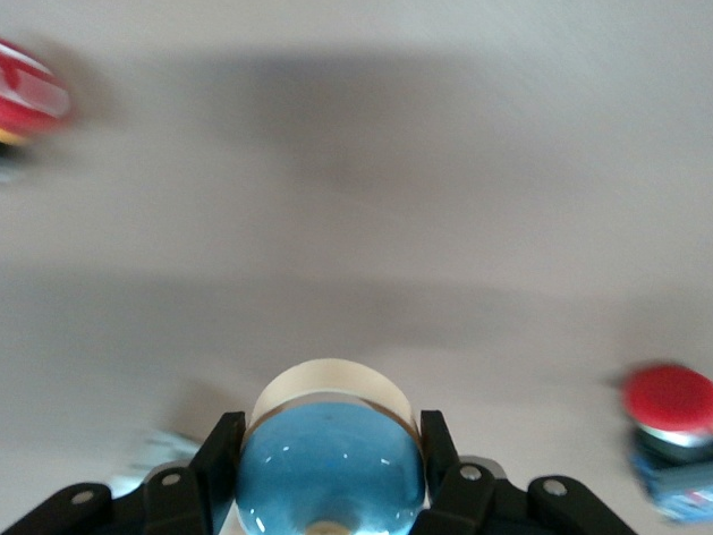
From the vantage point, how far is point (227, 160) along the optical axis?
0.632 ft

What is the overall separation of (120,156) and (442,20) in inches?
5.85

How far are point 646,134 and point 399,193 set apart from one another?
0.324 feet

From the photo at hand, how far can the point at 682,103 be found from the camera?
0.16 m

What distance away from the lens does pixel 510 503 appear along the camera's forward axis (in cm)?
10.6

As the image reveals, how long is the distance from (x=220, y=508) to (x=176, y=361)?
0.14 meters

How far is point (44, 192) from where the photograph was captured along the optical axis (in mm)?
210

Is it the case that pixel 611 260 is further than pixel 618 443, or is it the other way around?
pixel 618 443

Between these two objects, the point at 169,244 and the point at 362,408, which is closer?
the point at 362,408

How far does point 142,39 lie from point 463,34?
0.13m

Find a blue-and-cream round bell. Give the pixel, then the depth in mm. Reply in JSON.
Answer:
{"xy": [329, 460], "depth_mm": 115}

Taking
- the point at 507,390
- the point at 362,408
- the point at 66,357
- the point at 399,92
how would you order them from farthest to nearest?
the point at 66,357, the point at 507,390, the point at 399,92, the point at 362,408

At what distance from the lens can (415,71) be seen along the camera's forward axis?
0.17 metres

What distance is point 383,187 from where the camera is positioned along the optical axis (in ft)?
0.62

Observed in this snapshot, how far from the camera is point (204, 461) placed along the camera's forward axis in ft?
0.40

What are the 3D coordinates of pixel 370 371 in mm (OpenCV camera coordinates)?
(4, 33, 140)

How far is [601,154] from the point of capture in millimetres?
173

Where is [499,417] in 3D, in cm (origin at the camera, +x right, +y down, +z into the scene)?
(7.7, 8.1, 23.5)
